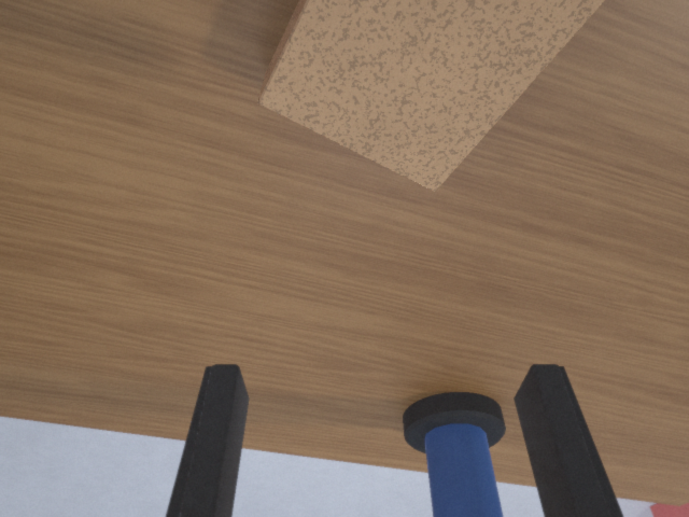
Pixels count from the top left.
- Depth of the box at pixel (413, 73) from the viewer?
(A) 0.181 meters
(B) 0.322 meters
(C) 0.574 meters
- (A) 0.181 meters
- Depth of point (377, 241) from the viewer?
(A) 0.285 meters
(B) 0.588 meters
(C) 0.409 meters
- (A) 0.285 meters
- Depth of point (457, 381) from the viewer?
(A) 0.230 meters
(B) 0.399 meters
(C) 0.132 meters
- (B) 0.399 meters
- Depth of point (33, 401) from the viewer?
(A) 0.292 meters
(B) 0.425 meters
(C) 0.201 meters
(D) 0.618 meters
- (B) 0.425 meters
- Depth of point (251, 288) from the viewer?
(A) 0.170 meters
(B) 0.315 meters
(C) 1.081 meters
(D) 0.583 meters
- (B) 0.315 meters
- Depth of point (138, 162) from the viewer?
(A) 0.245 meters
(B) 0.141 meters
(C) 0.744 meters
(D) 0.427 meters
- (A) 0.245 meters
